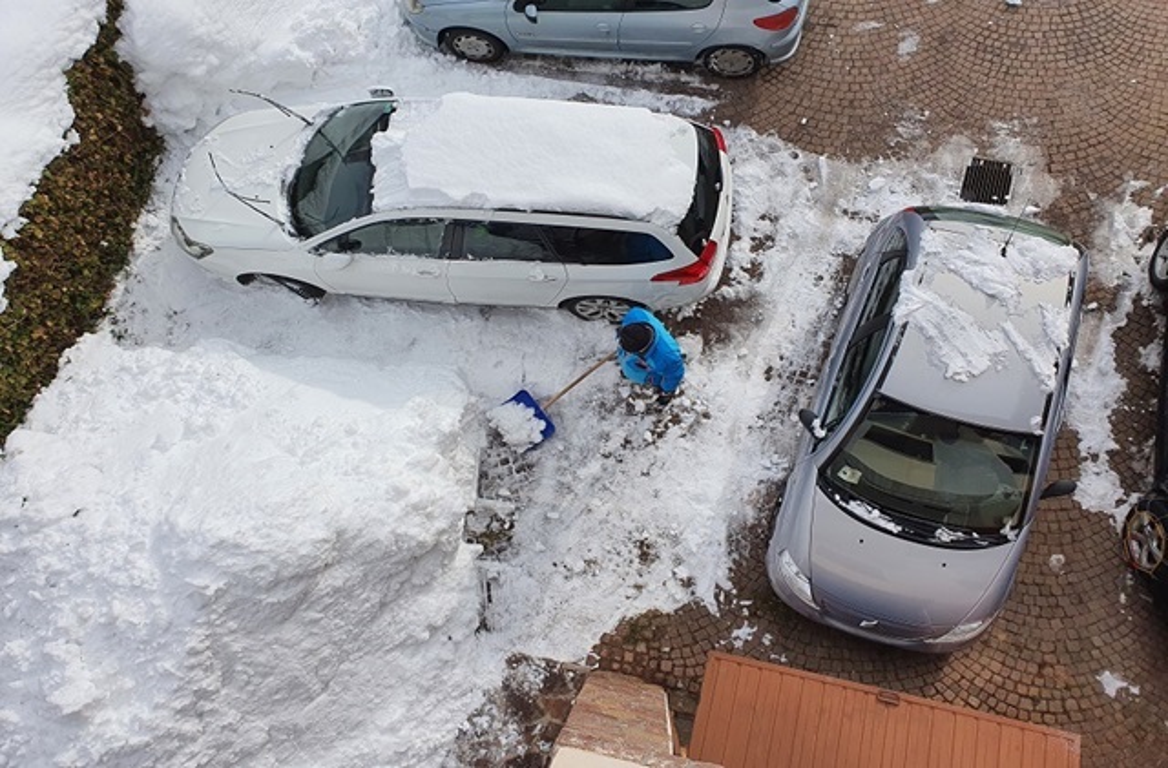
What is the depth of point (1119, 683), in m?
6.871
